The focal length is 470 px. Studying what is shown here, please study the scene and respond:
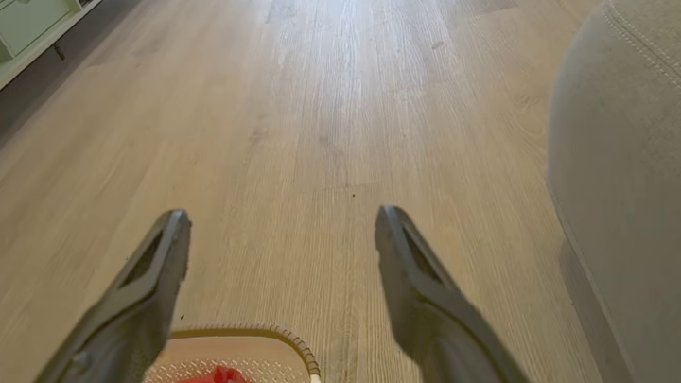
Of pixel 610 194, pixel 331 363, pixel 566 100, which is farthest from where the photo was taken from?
pixel 331 363

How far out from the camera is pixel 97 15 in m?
2.253

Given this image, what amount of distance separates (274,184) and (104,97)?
2.891 ft

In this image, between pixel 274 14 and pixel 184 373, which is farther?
pixel 274 14

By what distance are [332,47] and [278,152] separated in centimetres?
47.7

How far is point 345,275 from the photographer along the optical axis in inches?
28.41

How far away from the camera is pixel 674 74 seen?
350 millimetres

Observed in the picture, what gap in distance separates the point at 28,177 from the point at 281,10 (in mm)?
1013

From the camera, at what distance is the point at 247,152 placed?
1017mm

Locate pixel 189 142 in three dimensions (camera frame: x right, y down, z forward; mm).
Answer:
(-369, -118, 1107)

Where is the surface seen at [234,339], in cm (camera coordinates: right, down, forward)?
(-11.1, 15.2, 49.1)

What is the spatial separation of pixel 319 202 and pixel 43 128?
107.7 centimetres

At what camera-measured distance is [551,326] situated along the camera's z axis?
60.8 cm

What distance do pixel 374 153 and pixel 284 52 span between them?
0.613m

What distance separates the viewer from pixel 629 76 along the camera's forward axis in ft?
1.268

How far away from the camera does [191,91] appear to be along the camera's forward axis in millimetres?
1314

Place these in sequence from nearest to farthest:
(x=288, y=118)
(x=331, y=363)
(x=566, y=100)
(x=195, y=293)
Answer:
(x=566, y=100)
(x=331, y=363)
(x=195, y=293)
(x=288, y=118)

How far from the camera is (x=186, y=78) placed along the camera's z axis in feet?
4.555

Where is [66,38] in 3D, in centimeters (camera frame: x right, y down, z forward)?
(-134.0, -74.6, 209.0)

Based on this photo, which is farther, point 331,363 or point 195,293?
point 195,293

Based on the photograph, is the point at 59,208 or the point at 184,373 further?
the point at 59,208

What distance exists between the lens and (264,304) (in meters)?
0.713

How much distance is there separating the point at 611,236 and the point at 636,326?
7.0 centimetres
